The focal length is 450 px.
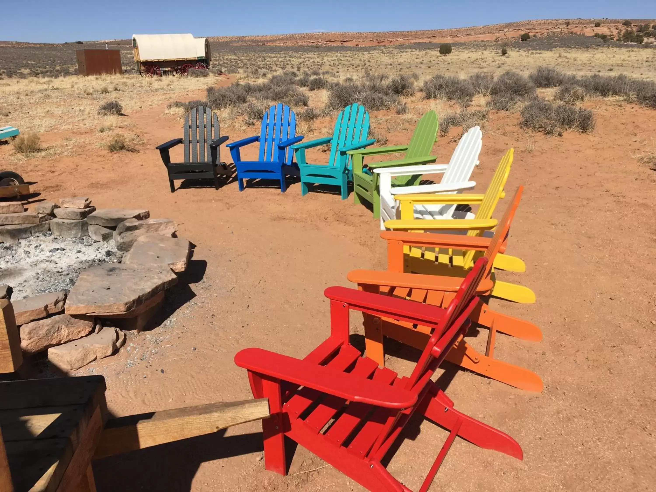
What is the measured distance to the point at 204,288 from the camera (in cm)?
363

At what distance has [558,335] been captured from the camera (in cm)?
294

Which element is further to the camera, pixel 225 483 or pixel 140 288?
pixel 140 288

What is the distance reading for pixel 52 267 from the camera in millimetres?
3746

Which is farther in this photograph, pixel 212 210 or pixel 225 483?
pixel 212 210

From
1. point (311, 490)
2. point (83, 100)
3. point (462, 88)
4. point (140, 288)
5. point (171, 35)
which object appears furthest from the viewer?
point (171, 35)

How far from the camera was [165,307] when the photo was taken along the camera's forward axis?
11.0 feet

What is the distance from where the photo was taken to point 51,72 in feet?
85.6

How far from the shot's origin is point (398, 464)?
2066mm

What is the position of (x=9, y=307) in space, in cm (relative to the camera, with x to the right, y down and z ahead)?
(-89, 17, 125)

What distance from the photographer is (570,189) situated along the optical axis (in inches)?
215

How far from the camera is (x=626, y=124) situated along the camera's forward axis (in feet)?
24.6

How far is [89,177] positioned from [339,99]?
6155 millimetres

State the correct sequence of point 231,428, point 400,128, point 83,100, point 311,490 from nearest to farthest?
point 311,490
point 231,428
point 400,128
point 83,100

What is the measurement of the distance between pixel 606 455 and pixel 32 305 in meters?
3.26

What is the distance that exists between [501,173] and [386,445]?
212 centimetres

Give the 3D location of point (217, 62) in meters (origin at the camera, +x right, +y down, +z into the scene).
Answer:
(-7.77, -12.88, 31.36)

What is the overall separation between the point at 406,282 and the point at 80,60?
25952 mm

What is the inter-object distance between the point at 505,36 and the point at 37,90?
54.3m

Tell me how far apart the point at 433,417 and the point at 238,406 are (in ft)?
3.32

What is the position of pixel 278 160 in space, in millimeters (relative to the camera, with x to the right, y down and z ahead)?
(-680, -1165, 6066)

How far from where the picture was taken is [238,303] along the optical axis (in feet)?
11.3

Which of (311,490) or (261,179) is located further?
(261,179)
